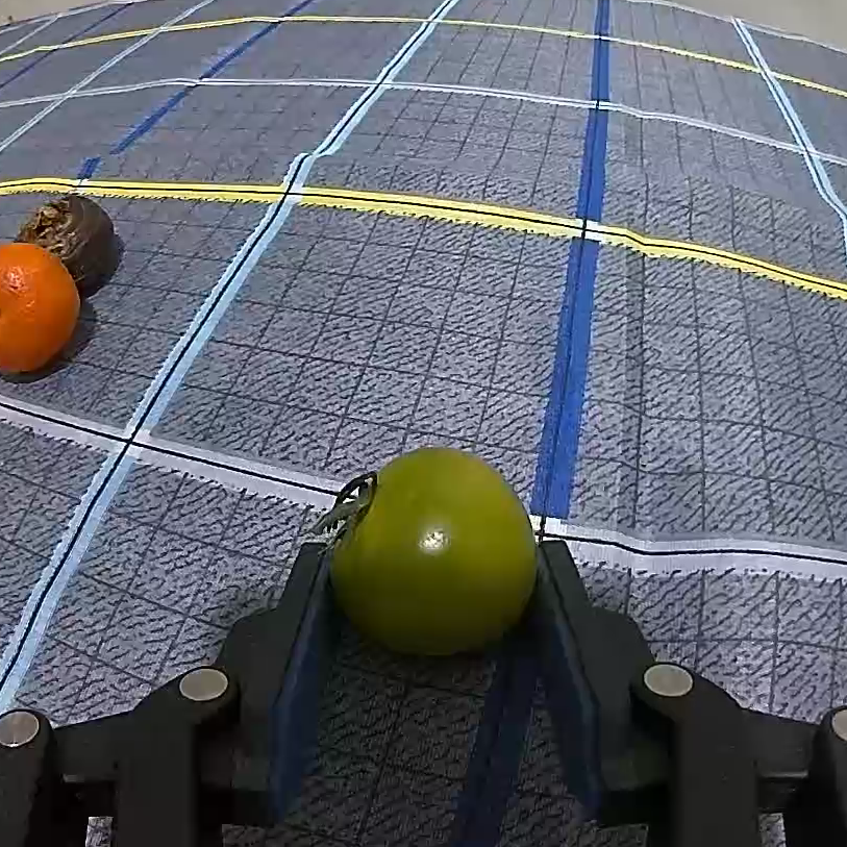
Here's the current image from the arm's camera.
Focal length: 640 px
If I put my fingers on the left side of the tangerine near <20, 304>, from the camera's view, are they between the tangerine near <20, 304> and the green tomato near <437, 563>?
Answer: No
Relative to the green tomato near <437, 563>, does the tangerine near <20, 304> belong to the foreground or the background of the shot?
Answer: The background
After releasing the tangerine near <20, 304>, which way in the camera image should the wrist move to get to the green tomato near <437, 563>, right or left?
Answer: Right
